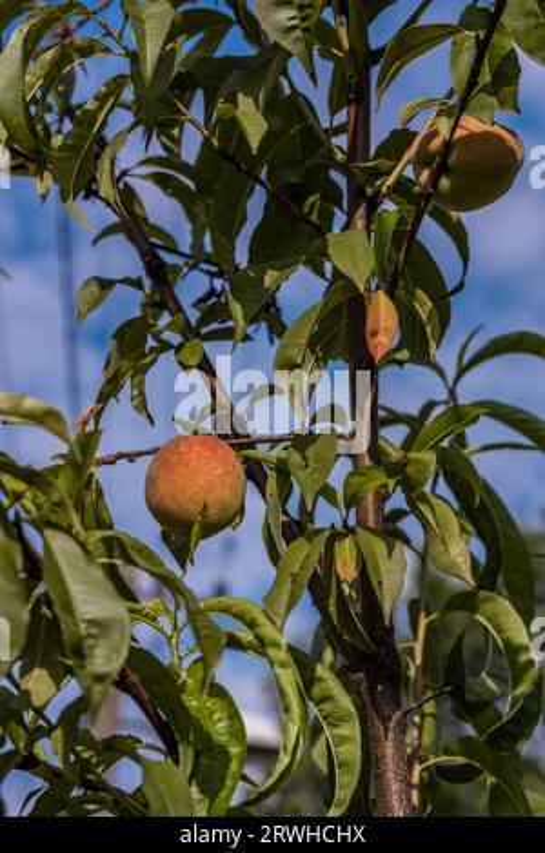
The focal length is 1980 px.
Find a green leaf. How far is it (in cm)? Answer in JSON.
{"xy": [284, 686], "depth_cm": 104.8}
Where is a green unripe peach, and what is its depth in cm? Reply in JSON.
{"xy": [471, 164], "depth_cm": 118.1}
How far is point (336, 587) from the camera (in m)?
1.163
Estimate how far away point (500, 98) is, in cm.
115.1
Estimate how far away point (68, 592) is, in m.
0.908
